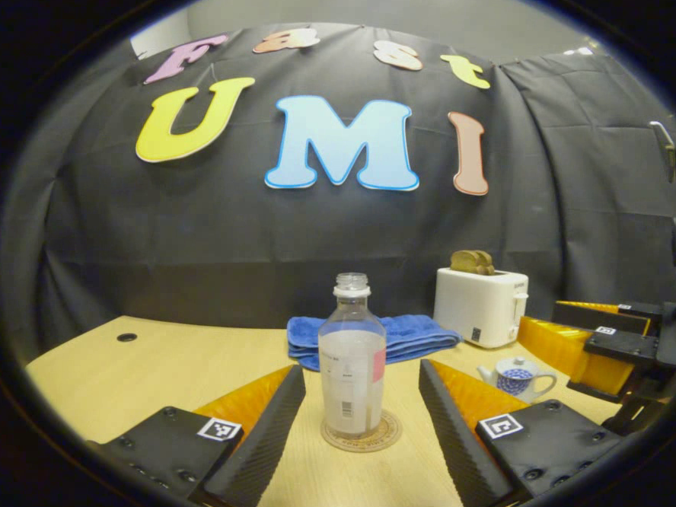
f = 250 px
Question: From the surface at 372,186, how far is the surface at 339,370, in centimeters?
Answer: It comes to 50.0cm.

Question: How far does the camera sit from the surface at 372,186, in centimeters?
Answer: Approximately 57.9cm.

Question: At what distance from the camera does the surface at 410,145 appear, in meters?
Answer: About 0.585m from the camera.

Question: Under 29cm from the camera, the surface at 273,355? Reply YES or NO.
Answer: NO

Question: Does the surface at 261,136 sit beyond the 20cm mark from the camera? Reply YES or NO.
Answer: YES

